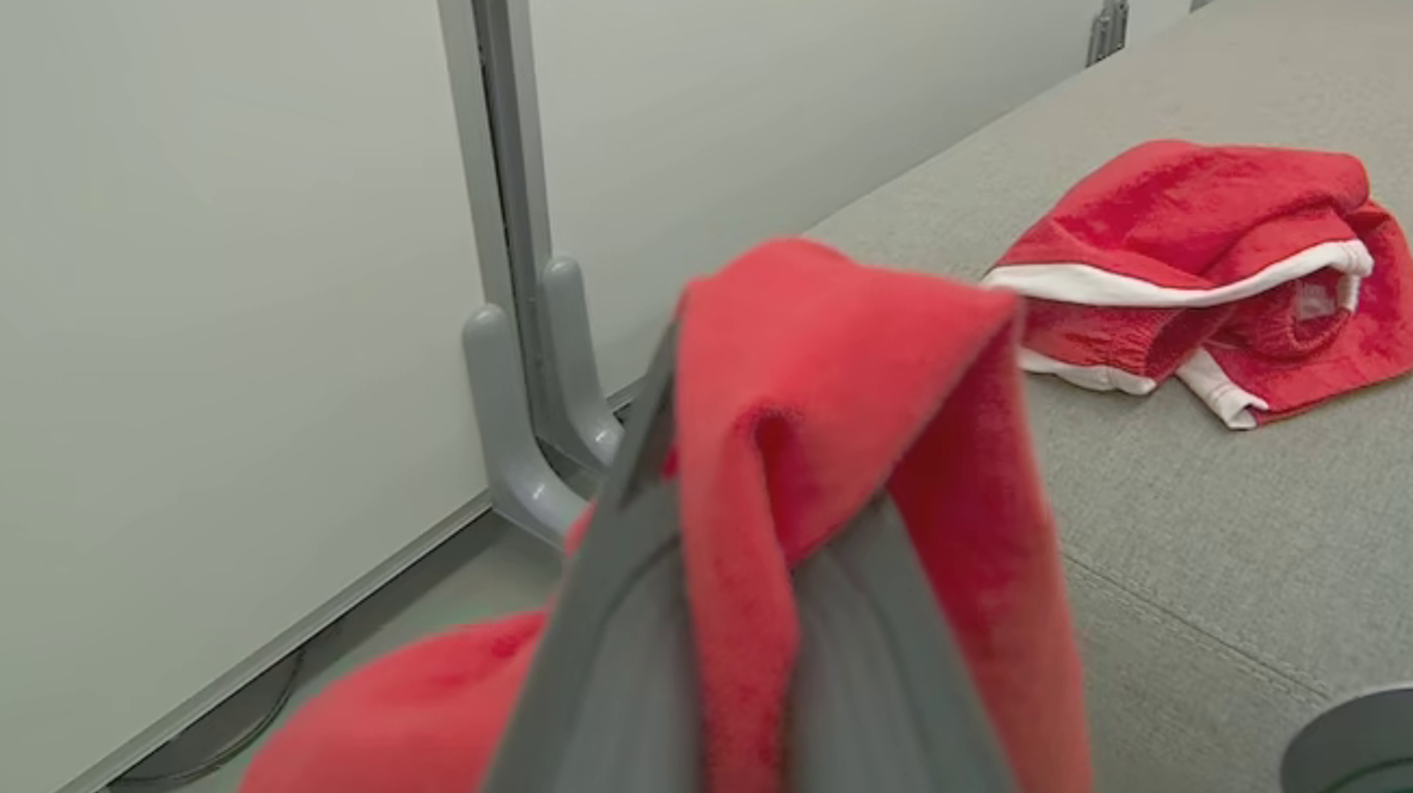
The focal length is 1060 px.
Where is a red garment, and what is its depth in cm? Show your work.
Pixel: (1208, 269)
Edge pixels: (1159, 141), (1259, 420)
Apparent size = sqrt((1259 - 1159)**2 + (420 - 141)**2) = 296 px
True size ~ 14.0 cm
Distance = focal length * true size / apparent size = 1060 * 14.0 / 296 = 50.1 cm
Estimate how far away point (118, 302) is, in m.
0.56
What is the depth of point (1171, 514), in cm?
43.0
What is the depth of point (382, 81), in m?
0.65
